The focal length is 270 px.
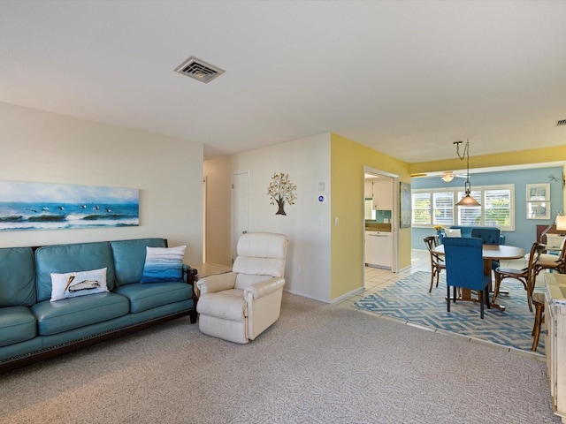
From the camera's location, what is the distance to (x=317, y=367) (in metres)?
2.38

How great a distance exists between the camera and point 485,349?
2.70 m

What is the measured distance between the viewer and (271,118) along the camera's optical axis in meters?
3.47

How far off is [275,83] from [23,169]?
2927mm

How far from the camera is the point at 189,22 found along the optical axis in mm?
1715

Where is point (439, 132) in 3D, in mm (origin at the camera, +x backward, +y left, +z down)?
(-4035, -2336, -1191)

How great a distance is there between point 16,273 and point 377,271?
19.7 feet

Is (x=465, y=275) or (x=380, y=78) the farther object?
(x=465, y=275)

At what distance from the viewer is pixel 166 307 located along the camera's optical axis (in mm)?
3102

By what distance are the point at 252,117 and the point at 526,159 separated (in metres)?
5.32

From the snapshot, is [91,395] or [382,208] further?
[382,208]

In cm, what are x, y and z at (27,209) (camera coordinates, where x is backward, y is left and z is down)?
(-300, 282, -2)

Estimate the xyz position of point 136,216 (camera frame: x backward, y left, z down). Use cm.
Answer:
(-381, 206, 7)

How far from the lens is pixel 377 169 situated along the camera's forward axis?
17.3 feet

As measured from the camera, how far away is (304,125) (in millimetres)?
3746

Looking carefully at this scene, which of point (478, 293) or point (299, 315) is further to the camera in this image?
point (478, 293)

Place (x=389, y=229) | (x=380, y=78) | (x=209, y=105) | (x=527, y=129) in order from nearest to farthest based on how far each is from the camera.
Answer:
1. (x=380, y=78)
2. (x=209, y=105)
3. (x=527, y=129)
4. (x=389, y=229)

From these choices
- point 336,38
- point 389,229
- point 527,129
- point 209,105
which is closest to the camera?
point 336,38

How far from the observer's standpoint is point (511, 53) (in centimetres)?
205

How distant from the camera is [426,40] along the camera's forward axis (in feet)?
6.19

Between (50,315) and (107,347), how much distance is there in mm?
689

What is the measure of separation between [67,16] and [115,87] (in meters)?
0.98

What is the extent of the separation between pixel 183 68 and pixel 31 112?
215cm
